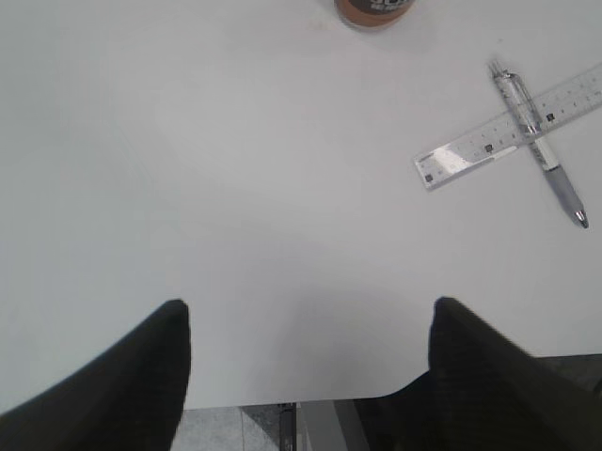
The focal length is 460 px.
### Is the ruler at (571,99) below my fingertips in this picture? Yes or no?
No.

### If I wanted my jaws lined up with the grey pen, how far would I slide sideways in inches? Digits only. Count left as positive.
-6

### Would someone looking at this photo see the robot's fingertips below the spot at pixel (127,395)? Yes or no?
No.

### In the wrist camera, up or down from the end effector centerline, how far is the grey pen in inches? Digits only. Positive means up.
+1

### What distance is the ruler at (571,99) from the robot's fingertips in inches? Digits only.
13

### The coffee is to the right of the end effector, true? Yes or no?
Yes.

